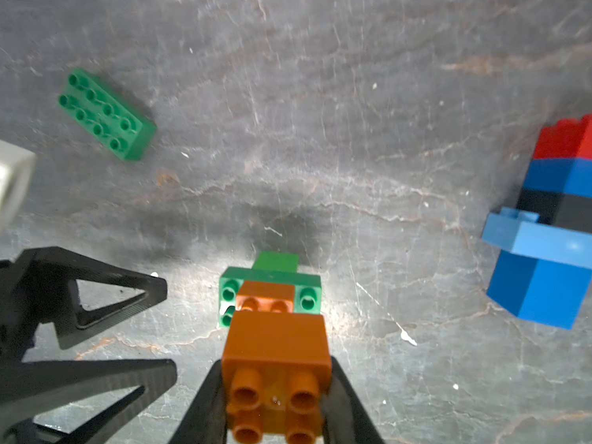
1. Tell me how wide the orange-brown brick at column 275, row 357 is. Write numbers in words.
three centimetres
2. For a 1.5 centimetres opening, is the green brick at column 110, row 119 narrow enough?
no
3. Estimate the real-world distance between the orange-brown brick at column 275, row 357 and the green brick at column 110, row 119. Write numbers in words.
twenty centimetres
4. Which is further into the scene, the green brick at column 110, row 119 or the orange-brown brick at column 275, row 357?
the green brick
